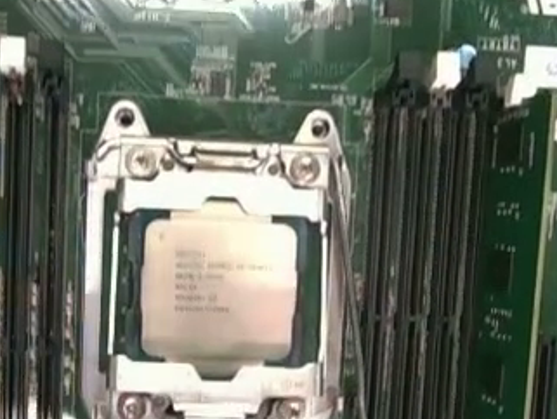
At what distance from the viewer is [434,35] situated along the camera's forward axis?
217 mm

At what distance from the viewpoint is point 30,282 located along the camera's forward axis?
0.19m

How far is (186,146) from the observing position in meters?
0.20

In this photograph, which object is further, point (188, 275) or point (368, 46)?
point (368, 46)

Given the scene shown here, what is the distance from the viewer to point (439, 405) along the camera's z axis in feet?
0.69

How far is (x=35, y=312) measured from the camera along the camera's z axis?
19.0cm

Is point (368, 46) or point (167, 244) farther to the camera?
point (368, 46)

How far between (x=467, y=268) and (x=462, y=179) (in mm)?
26

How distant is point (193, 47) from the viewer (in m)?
0.20

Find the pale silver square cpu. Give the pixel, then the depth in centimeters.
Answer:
(217, 289), 19.4 centimeters

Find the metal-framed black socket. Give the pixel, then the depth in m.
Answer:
[106, 298], 0.192 m

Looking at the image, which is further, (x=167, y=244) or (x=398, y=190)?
(x=398, y=190)

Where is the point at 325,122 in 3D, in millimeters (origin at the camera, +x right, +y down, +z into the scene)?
(13, -25, 211)

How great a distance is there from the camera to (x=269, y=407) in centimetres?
19.9

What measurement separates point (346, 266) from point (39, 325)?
91 mm

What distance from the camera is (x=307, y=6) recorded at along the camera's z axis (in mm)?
210

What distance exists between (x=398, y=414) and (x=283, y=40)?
11.6 cm

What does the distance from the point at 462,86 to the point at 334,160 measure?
0.130 ft

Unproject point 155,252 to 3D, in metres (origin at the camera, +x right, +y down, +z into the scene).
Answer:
(-0.035, 0.012, 0.191)
